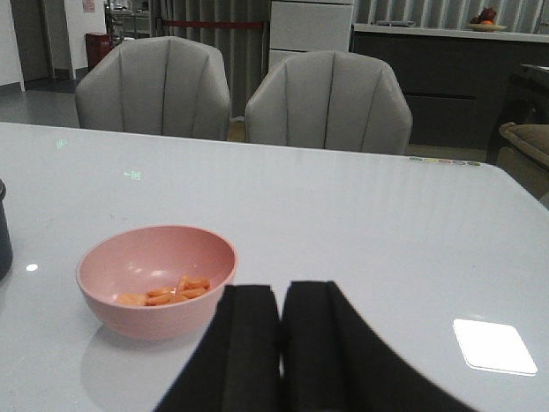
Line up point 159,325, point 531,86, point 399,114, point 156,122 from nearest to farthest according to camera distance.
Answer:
point 159,325, point 399,114, point 156,122, point 531,86

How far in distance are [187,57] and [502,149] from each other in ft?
3.78

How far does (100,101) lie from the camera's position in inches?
51.97

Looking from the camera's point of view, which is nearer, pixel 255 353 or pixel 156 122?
pixel 255 353

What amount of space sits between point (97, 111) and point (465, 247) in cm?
114.5

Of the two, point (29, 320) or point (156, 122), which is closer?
point (29, 320)

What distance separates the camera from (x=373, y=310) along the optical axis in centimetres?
43.0

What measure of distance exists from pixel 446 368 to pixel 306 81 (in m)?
1.07

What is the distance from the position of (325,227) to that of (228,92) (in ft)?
2.69

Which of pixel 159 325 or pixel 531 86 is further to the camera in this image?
pixel 531 86

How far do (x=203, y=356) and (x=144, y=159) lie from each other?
2.502ft

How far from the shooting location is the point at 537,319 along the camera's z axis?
0.43 m

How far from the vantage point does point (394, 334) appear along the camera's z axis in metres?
0.40

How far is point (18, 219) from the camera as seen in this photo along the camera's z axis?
56.2 centimetres

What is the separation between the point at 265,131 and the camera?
49.87 inches

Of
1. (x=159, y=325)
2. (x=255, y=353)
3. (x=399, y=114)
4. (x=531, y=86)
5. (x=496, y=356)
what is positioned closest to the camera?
(x=255, y=353)

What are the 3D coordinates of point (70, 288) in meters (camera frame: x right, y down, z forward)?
(-0.205, 0.082, 0.439)

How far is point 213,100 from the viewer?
1286 mm

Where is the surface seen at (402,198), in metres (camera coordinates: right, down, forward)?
(0.207, -0.013, 0.697)

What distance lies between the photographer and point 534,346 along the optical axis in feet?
1.30

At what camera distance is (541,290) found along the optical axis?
1.568 ft

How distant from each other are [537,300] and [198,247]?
0.36 metres

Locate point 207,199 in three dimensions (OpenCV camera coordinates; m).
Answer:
(-0.101, -0.009, 0.653)
